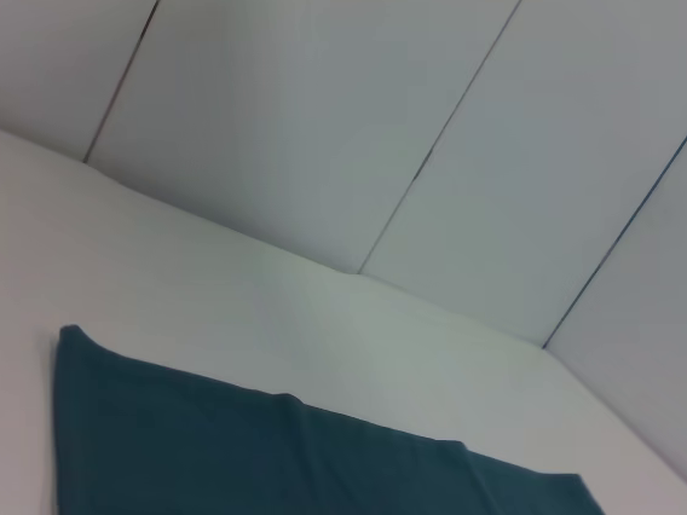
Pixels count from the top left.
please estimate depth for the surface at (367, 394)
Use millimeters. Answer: I'd say 684 millimeters.
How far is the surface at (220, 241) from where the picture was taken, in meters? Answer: Its depth is about 0.855 meters.
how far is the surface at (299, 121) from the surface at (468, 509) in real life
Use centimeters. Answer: My estimate is 51.4 centimeters.
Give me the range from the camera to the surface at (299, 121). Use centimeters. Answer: It's roughly 91.2 centimeters from the lens.
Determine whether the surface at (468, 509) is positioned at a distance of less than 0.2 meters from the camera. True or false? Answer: false
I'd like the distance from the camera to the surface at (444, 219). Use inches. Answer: Around 41.4 inches.
